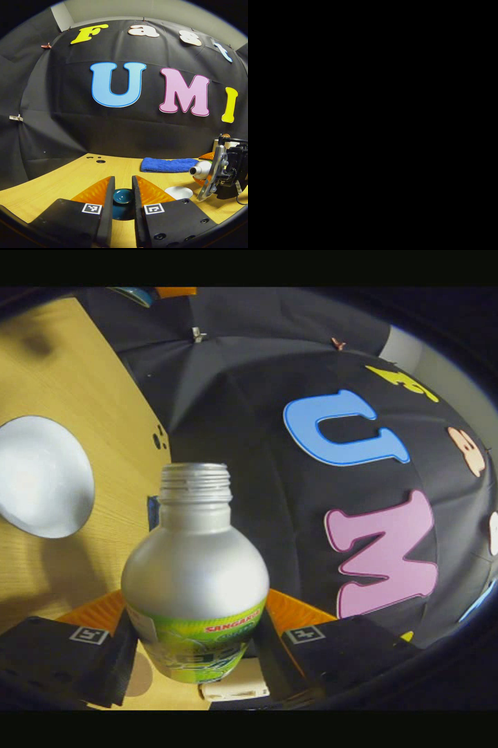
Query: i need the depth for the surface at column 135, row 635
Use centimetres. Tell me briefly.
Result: 7.9 centimeters, roughly.
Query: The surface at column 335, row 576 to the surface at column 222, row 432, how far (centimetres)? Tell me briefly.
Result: About 47.4 centimeters.
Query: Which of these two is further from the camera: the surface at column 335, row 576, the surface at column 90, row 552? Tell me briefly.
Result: The surface at column 335, row 576, by depth.
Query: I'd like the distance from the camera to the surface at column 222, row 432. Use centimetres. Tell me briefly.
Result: 51.7 centimeters, roughly.
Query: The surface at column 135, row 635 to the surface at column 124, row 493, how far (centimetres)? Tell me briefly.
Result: Estimated: 20.6 centimeters.
